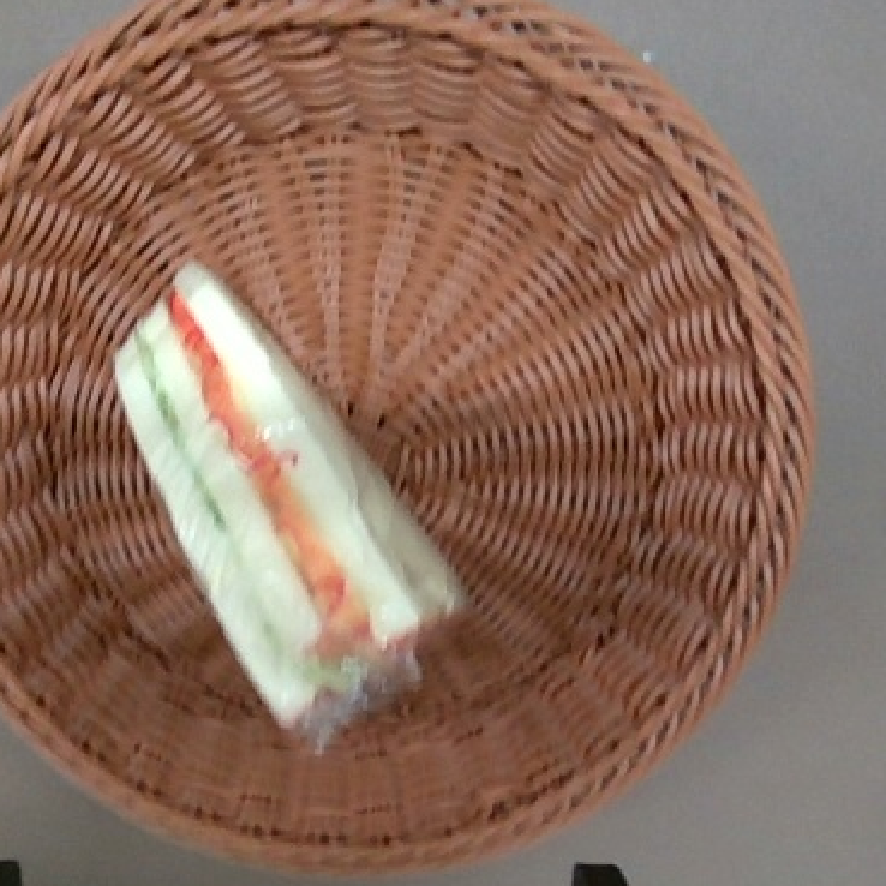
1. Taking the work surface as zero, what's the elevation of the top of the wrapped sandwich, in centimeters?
approximately 12.9 cm
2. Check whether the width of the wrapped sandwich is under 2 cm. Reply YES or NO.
NO
